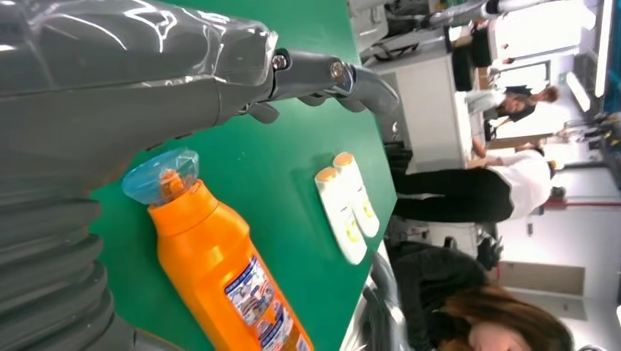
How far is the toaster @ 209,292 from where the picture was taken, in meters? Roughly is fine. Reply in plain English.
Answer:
The camera can't see the toaster from here.
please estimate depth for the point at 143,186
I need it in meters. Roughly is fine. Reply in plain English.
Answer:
The distance from the camera to the point at 143,186 is 0.26 m.
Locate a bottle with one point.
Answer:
219,271
